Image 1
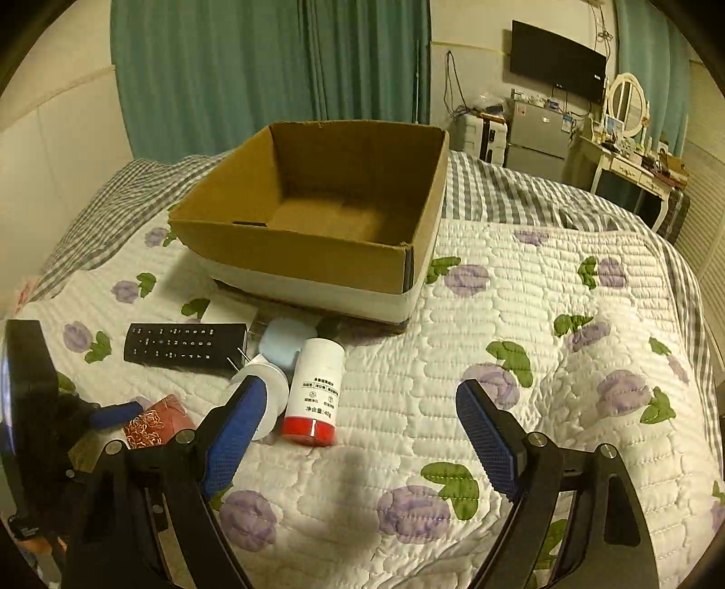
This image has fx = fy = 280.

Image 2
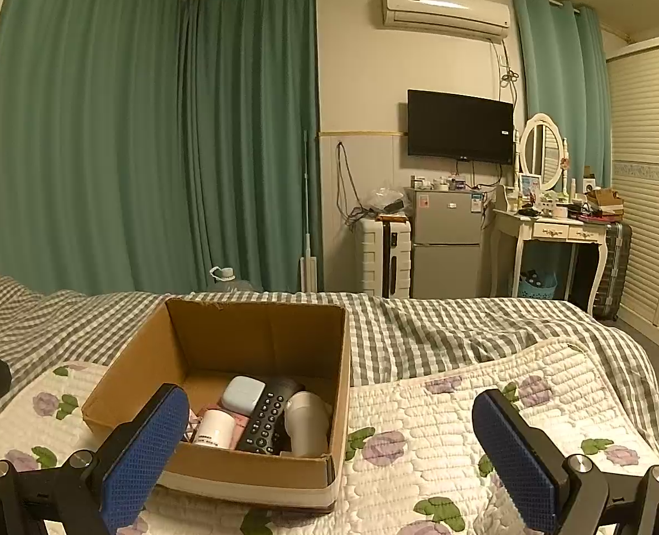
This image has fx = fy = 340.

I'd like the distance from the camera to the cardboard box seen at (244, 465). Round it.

Around 8 inches.

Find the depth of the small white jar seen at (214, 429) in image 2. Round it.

Close to 11 inches.

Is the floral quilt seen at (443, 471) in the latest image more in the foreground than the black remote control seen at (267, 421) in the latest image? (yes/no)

yes

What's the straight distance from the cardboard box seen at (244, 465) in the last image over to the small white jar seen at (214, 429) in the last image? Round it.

It comes to 4 inches.

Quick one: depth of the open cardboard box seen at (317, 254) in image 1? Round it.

7 inches.

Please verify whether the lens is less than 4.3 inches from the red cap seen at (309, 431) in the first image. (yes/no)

no

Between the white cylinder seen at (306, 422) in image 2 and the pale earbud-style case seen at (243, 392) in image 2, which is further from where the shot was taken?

The pale earbud-style case sits farther back.

